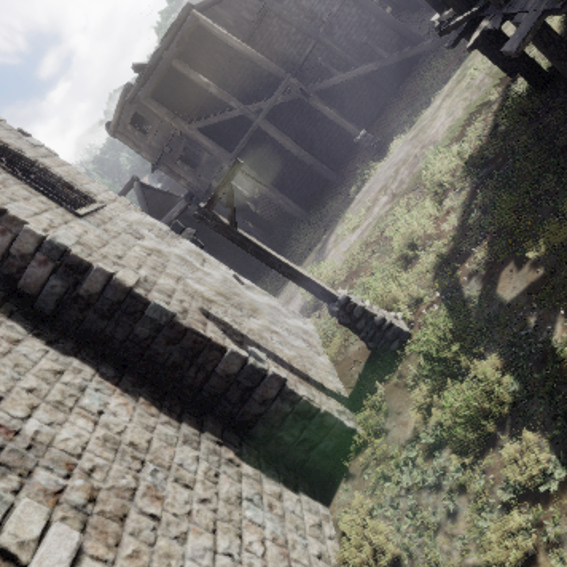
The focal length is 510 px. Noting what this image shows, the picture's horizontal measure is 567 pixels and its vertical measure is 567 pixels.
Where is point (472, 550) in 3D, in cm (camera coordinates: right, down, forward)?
(243, 341, 703)

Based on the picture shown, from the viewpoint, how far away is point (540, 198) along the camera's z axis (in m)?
10.2

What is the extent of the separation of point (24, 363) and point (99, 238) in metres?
3.39

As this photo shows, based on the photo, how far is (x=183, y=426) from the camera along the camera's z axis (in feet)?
29.2

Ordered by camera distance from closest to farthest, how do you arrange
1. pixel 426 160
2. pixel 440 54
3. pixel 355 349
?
pixel 355 349
pixel 426 160
pixel 440 54

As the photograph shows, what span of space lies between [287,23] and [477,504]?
2317 centimetres

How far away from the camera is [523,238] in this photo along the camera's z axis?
9.94m

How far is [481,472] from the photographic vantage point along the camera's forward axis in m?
7.52

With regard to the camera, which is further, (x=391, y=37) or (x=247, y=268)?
(x=247, y=268)

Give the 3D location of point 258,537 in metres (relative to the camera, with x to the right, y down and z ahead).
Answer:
(-0.37, 3.60, 7.68)

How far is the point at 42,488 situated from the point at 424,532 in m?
5.11

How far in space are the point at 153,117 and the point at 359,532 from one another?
2058cm

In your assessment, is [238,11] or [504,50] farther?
[238,11]

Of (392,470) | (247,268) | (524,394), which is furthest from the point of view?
(247,268)

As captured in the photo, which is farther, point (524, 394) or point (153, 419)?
point (153, 419)

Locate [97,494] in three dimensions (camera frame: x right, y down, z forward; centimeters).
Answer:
(-226, 253, 639)

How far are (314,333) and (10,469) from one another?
9628 mm

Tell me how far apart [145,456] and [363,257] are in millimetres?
9667

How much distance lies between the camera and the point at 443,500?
787cm

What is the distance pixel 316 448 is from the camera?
10.1 m

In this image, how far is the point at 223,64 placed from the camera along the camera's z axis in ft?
80.7

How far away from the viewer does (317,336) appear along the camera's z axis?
572 inches

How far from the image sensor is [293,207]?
968 inches
